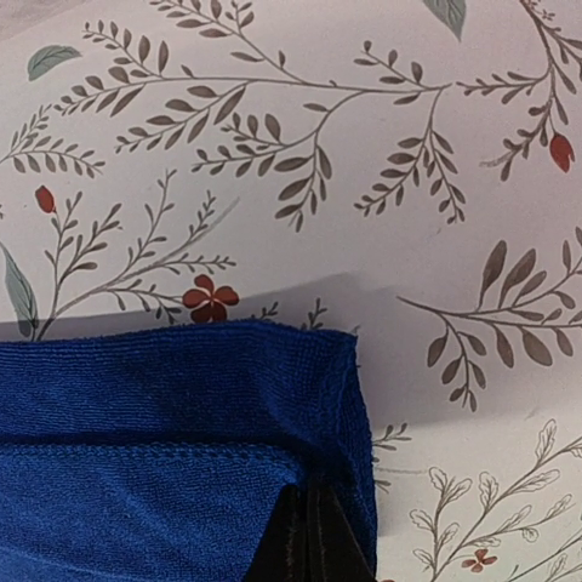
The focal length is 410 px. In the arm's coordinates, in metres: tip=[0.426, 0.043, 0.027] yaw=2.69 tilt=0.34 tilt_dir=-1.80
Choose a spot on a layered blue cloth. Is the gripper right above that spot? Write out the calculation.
Layered blue cloth: pixel (133, 455)
Where the gripper would land: (310, 472)
Error right in the picture ≈ -0.054 m
Error up in the picture ≈ 0.001 m
Picture right, in the arm's axes = (cos(yaw), sin(yaw)) = (cos(2.69), sin(2.69)) = (-0.900, 0.436)
Picture up, in the arm's axes = (-sin(yaw), cos(yaw)) = (-0.436, -0.900)
Move = error right * picture right + error up * picture up = -0.054 * (-0.900, 0.436) + 0.001 * (-0.436, -0.900) = (0.048, -0.024) m
Target = tip + move = (0.426, 0.043) + (0.048, -0.024) = (0.474, 0.019) m
Length of the move = sqrt(0.048^2 + (-0.024)^2) = 0.054 m
Lined up (within 0.02 m)? 0.054 >= 0.02, so no
